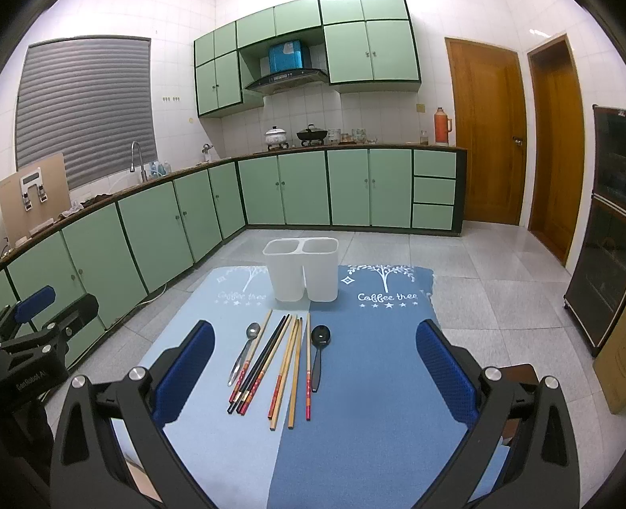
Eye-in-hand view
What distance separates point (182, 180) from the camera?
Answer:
1.6 m.
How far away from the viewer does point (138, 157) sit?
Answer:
1.7 m.
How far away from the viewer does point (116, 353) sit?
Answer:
1.0 m.
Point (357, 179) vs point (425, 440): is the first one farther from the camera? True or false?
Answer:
True.
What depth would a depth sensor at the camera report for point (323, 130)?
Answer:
2.2 m.
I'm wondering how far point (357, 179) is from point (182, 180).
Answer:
1.4 m.
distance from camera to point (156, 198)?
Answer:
1.4 m.
